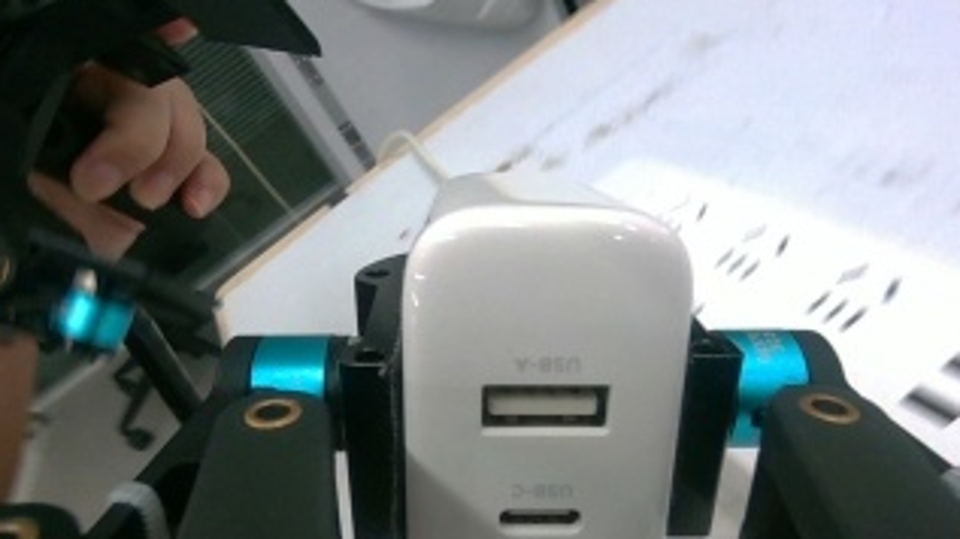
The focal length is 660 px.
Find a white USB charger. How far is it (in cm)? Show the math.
Location: (549, 419)
Opposite edges: (404, 404), (679, 404)
Size in the image = 679 - 404 = 275 px
Physical size ≈ 3.4 cm
Distance from the camera = focal length × physical size / size in the image = 660 × 3.4 / 275 = 8.2 cm
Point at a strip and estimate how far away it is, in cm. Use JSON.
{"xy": [879, 328], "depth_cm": 18.3}
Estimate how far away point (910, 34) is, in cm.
32.3
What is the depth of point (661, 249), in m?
0.08
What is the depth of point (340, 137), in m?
2.13
